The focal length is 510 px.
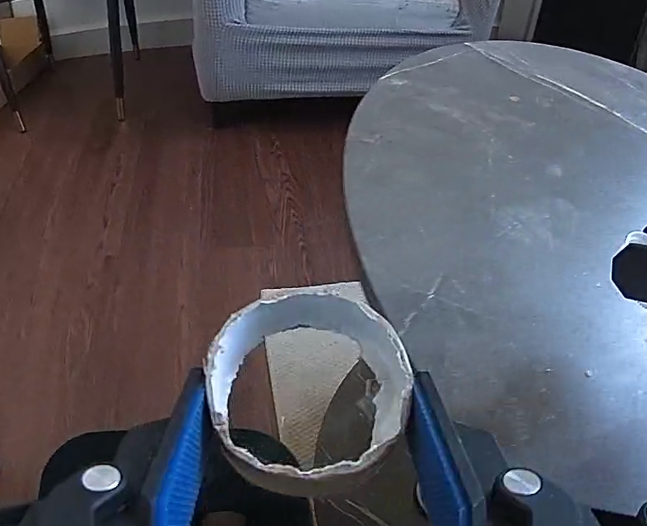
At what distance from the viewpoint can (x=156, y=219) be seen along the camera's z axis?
0.969 meters

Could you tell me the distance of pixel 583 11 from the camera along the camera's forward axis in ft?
4.444

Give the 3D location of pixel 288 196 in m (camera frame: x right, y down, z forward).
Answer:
(-0.072, -0.138, 1.043)

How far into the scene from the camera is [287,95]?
1105 millimetres

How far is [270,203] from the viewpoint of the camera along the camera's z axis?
102.1 cm

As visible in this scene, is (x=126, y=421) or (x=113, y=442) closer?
(x=113, y=442)

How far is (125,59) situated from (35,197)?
0.721 meters

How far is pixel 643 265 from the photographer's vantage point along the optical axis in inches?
5.54

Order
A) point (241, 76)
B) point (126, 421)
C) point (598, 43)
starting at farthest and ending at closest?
point (598, 43), point (241, 76), point (126, 421)

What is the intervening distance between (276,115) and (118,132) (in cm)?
41.3

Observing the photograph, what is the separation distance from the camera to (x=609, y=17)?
53.75 inches

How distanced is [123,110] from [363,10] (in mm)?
668

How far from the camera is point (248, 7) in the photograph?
0.928 m

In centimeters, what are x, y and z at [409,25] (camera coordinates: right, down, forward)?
(19.2, -52.1, 101.4)

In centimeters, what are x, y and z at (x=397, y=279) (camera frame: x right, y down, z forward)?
(3.0, 0.7, 20.1)

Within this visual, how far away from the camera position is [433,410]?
0.336 feet

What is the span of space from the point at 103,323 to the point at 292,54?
666 mm

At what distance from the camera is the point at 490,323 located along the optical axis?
18.8 cm

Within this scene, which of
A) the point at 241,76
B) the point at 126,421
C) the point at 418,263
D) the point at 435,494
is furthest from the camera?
the point at 241,76

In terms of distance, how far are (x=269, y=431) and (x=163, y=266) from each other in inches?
14.77

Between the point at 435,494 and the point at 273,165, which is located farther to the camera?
the point at 273,165

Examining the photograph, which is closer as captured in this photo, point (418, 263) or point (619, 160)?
point (418, 263)

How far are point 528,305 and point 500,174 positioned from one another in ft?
0.296
